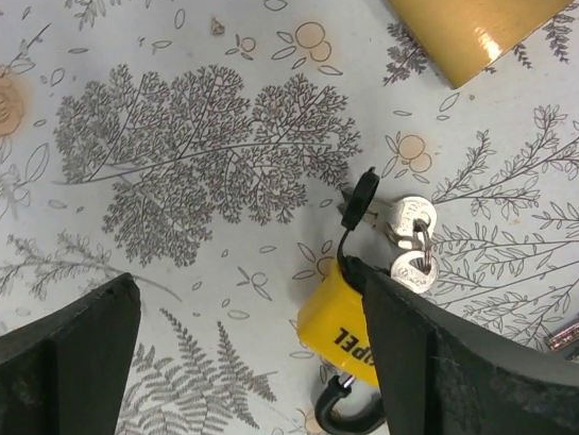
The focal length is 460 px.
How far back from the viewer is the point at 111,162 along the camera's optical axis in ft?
0.65

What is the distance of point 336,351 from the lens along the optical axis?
7.30 inches

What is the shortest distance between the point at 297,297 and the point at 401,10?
0.403ft

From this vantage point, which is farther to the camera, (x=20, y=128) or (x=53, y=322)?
(x=20, y=128)

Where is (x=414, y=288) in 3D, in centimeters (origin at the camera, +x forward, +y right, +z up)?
(18.8, 5.0, -2.9)

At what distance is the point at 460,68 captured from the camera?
6.61 inches

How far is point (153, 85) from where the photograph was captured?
19.0 cm

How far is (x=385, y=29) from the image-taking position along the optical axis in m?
0.18

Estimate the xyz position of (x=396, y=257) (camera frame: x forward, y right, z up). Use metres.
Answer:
(0.201, 0.046, -0.017)

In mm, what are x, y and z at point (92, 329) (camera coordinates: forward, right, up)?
(103, -46, -26)

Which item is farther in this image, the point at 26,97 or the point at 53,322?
the point at 26,97

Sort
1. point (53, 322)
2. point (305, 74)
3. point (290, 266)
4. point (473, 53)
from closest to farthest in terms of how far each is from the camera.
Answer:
point (53, 322) → point (473, 53) → point (305, 74) → point (290, 266)

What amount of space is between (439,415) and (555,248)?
0.14 metres

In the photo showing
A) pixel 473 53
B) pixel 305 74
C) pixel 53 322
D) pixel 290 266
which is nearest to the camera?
pixel 53 322

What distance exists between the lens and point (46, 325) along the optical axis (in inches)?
3.76

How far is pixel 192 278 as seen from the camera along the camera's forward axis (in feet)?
0.69

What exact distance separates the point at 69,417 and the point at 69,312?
0.96 inches

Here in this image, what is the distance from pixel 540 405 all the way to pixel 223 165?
0.16 metres

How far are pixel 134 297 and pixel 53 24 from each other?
0.12 meters

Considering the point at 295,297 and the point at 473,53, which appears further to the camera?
the point at 295,297

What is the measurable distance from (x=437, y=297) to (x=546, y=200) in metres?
0.06

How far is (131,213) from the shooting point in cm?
20.5

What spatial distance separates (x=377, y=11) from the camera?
179 millimetres
